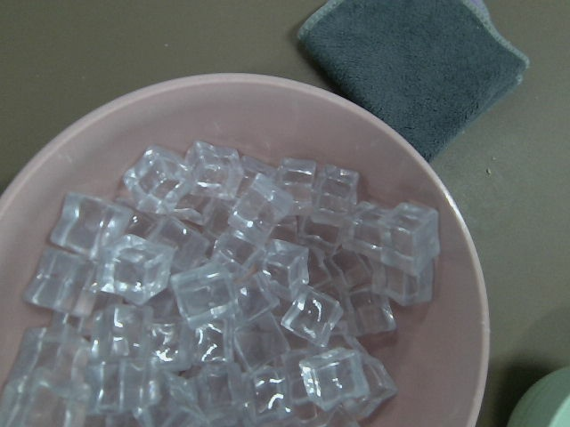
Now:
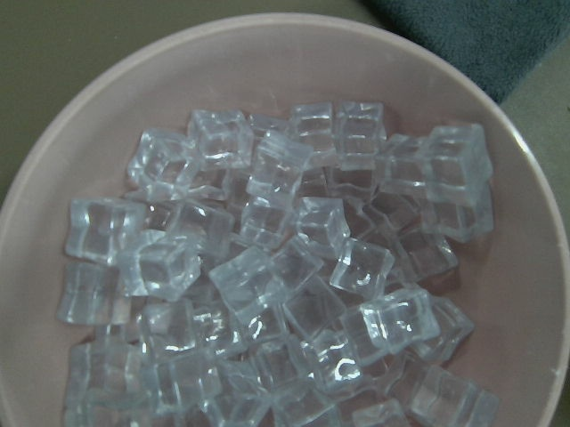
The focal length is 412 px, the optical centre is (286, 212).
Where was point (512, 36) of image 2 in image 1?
[439, 107]
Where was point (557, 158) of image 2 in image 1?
[476, 214]
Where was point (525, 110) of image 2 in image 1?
[449, 170]
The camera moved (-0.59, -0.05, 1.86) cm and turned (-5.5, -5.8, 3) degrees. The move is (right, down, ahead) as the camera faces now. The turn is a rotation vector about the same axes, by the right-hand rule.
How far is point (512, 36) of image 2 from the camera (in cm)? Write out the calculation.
In image 1: (439, 107)
Lens distortion: small
Corrected for the turn = (439, 107) rotated by (5.5, 5.8, -3) degrees = (487, 48)
Shift in x = 487 - 512 = -25 px
Pixels from centre = 487 - 286 = 201 px
Depth = (focal length * move right - pixels from centre * move ahead) / shift = (412 * (-0.59) - 201 * 1.86) / (-25) = (-243.08 - 373.86) / (-25) = -616.94 / (-25) = 24.7 cm
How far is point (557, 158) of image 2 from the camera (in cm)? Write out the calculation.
In image 1: (476, 214)
Lens distortion: small
Corrected for the turn = (476, 214) rotated by (5.5, 5.8, -3) degrees = (529, 162)
Shift in x = 529 - 557 = -28 px
Pixels from centre = 529 - 286 = 243 px
Depth = (focal length * move right - pixels from centre * move ahead) / shift = (412 * (-0.59) - 243 * 1.86) / (-28) = (-243.08 - 451.98) / (-28) = -695.06 / (-28) = 24.8 cm
